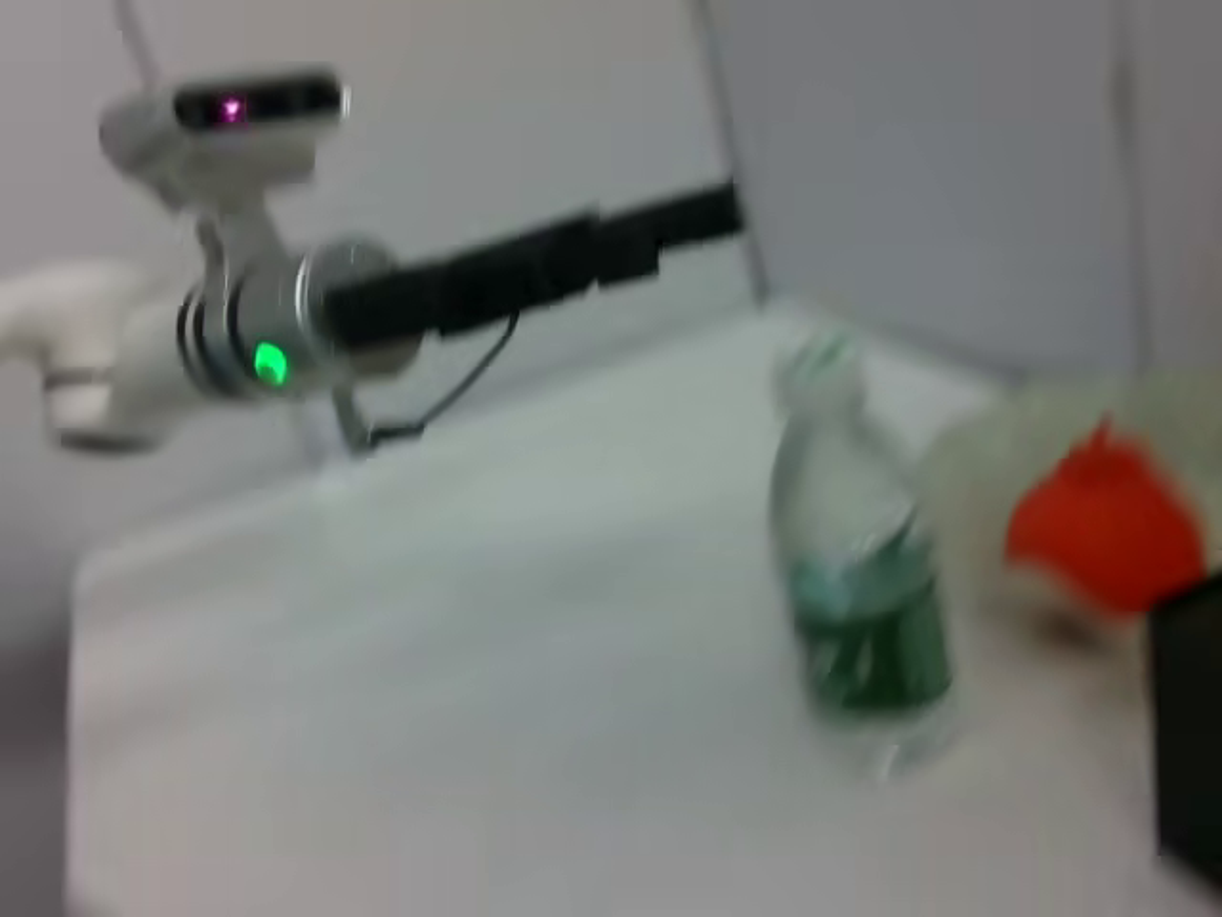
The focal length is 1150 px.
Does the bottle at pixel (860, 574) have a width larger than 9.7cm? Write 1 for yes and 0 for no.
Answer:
0
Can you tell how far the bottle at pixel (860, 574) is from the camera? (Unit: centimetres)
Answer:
The bottle at pixel (860, 574) sits about 42.6cm away.
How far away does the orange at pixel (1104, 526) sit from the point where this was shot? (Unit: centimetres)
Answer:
Depth: 49.0cm.
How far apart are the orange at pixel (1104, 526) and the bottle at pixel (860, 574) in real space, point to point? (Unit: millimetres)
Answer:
Approximately 132mm.
